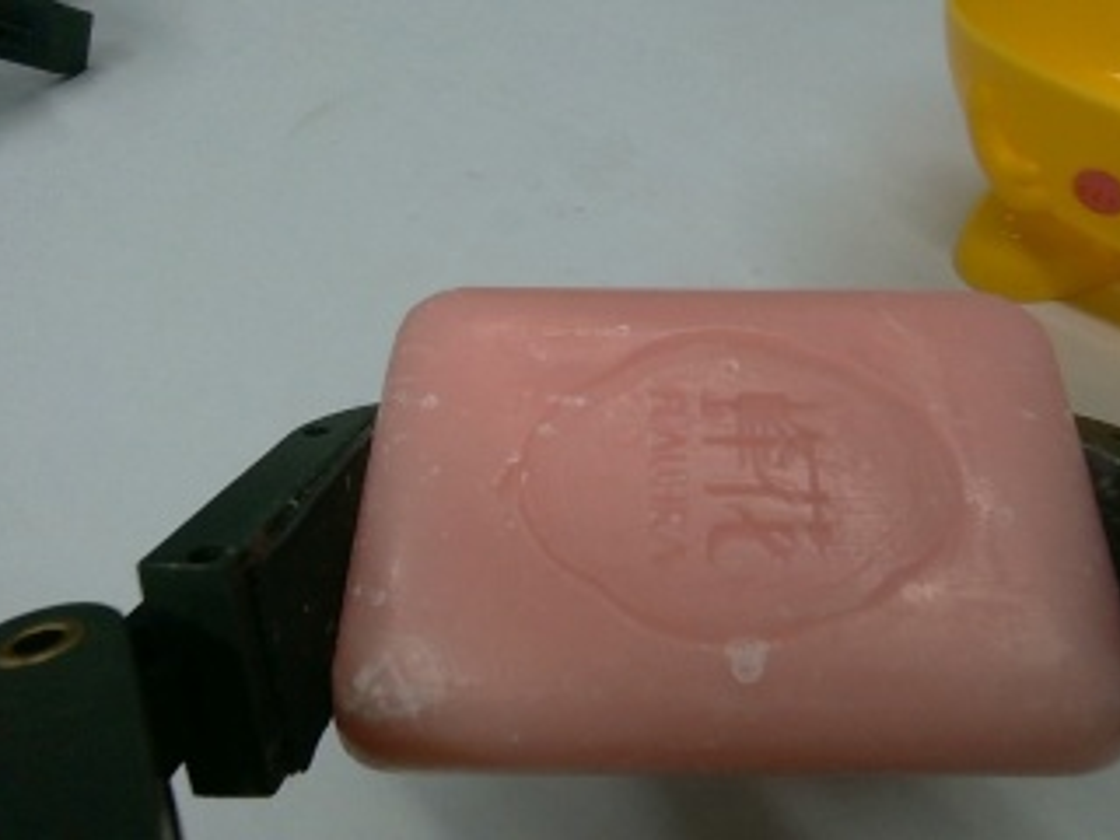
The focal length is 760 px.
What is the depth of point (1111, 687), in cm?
6.7
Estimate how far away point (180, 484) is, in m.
0.170
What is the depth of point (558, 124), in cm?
23.0
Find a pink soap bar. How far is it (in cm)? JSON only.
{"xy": [733, 551], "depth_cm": 7.1}
